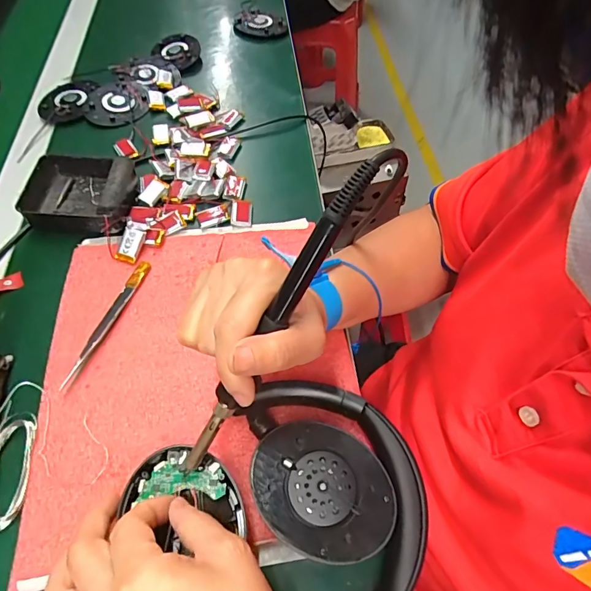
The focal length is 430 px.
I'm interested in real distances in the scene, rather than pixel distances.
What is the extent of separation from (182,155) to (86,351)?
0.24 m

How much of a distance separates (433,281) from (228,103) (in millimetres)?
349

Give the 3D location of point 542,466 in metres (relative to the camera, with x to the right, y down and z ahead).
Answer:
(0.137, 0.095, 0.238)

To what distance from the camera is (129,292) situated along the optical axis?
0.37 meters

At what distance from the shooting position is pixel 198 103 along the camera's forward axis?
526 millimetres

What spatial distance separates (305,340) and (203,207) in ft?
0.84

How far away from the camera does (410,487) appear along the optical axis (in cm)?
26.9

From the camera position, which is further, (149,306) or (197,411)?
(149,306)

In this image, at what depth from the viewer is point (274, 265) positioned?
236 mm

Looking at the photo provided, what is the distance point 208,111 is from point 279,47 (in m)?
0.21

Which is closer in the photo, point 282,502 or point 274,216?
point 282,502

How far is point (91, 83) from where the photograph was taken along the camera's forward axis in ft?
1.82

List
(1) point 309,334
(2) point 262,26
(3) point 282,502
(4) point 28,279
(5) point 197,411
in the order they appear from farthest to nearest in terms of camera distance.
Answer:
(2) point 262,26
(4) point 28,279
(5) point 197,411
(3) point 282,502
(1) point 309,334

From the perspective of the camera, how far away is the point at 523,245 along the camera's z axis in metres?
0.27

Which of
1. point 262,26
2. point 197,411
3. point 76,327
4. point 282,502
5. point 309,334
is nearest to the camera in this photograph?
point 309,334

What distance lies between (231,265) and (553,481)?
210 millimetres

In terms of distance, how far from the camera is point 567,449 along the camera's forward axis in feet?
0.73

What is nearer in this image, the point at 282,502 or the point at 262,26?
the point at 282,502

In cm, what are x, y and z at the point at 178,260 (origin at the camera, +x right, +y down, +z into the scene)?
(-10.6, -3.2, 39.0)

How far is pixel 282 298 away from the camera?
22.6 cm

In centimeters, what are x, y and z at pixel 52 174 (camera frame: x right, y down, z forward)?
(-25.3, -12.6, 44.7)

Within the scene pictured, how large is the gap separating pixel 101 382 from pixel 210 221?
0.18 meters

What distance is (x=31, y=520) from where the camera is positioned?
272 mm
